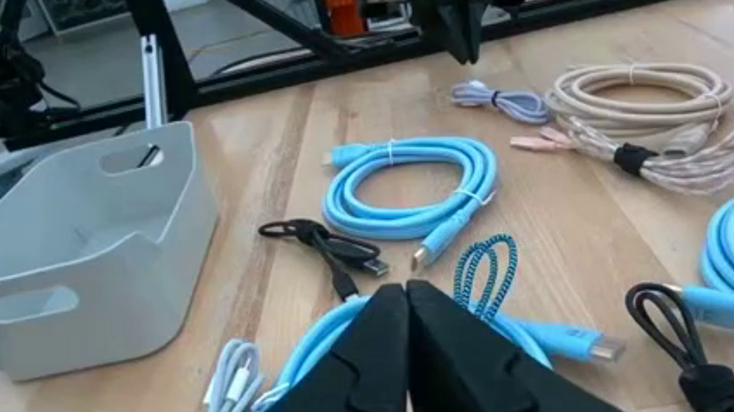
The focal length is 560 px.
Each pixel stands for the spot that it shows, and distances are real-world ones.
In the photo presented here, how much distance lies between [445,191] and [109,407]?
27.0 cm

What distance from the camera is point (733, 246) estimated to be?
0.281 meters

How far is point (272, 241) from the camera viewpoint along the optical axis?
0.425 meters

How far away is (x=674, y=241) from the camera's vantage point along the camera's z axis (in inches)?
12.80

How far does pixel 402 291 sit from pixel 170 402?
10.03 inches

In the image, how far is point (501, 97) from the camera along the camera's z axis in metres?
0.518

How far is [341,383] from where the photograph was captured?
0.065 metres

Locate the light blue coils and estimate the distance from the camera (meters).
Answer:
(409,180), 0.457 meters

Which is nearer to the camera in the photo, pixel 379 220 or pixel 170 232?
pixel 170 232

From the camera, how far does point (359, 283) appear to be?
14.15 inches

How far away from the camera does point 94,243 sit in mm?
477

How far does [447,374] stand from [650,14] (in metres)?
0.710

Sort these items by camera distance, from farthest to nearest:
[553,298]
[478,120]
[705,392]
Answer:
1. [478,120]
2. [553,298]
3. [705,392]

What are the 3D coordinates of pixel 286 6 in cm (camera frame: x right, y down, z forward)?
(-41.4, -102.1, 283.5)

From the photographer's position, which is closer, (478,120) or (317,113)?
(478,120)

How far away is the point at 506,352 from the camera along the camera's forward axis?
7.4 cm

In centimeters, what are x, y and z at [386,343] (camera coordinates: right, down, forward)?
(0.3, 1.9, 7.6)

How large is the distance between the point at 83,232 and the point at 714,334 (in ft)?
1.520
